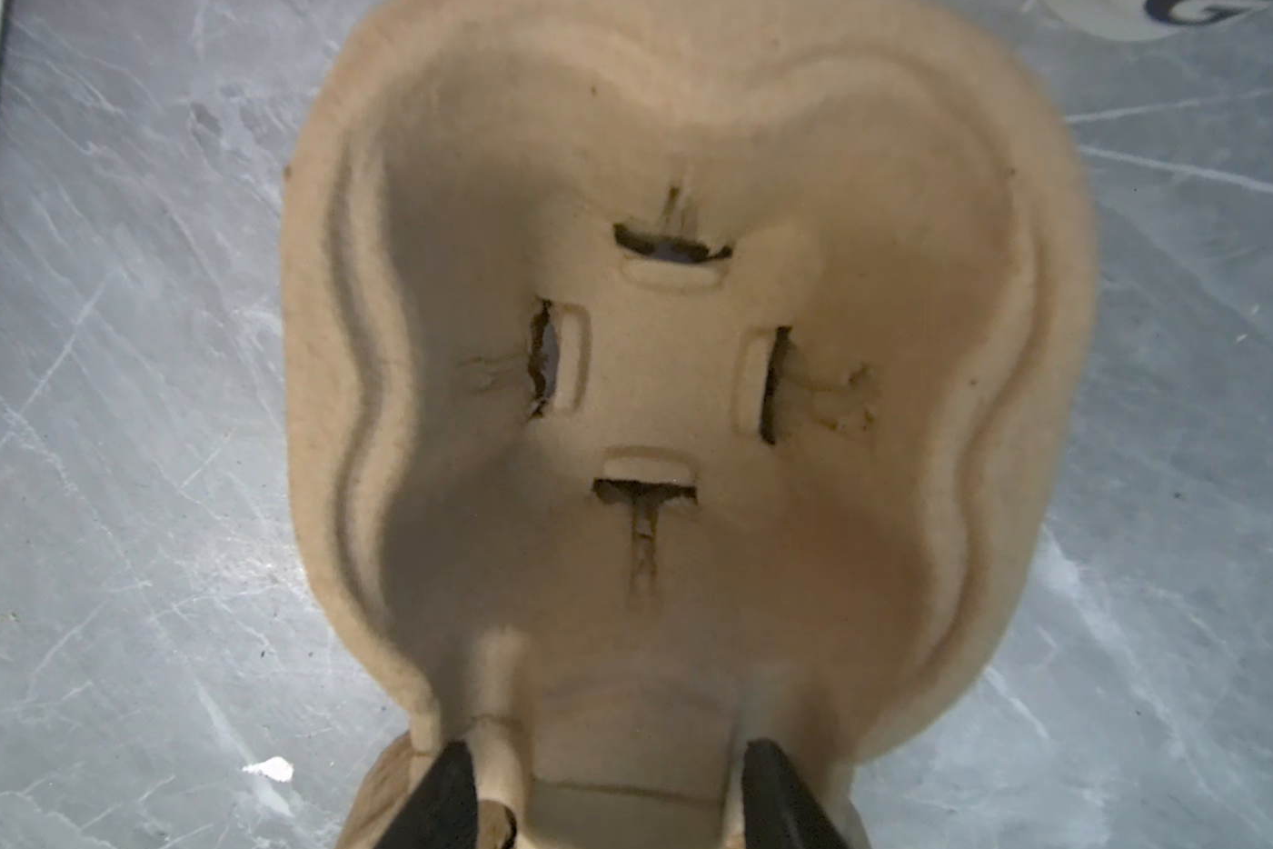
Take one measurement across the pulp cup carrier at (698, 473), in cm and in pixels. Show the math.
Actual size ≈ 10.6 cm
Edges: (288, 467), (1051, 479)
Size in pixels = sqrt((1051 - 288)^2 + (479 - 467)^2) = 763 px
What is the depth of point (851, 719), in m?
0.090
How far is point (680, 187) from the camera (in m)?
0.095
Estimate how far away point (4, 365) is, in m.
0.149
